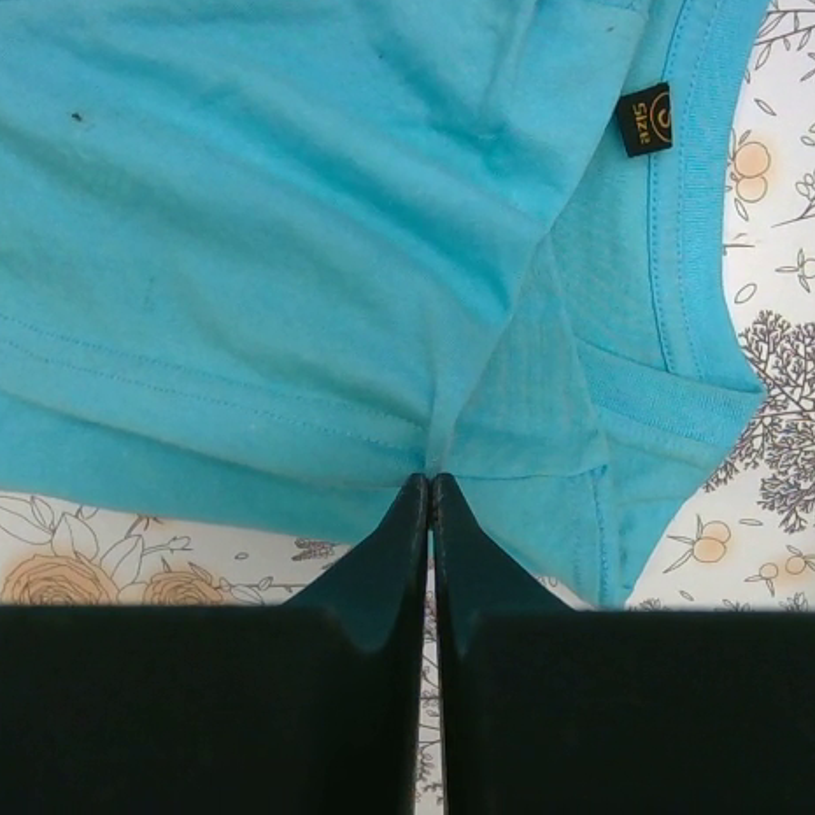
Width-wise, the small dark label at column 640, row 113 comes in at 1.4 cm.
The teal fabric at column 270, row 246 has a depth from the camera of 17.8 cm.
